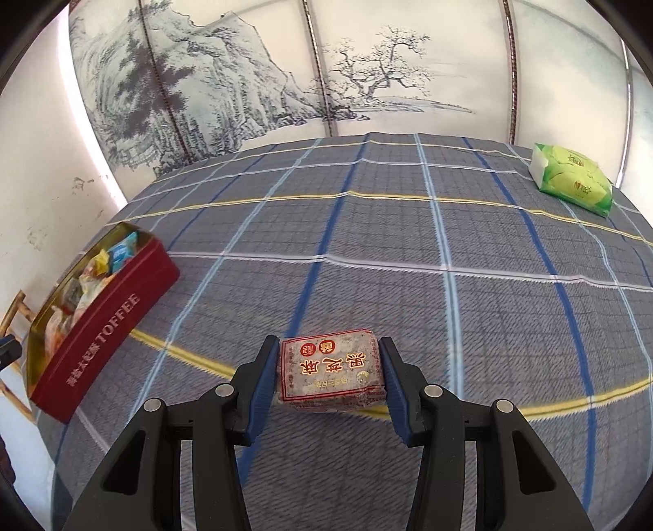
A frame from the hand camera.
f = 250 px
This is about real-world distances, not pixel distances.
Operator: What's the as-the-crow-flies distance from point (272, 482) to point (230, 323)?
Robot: 11.5 centimetres
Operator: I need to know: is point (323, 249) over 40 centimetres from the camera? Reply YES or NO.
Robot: NO
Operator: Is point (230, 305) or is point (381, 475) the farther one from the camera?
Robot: point (230, 305)
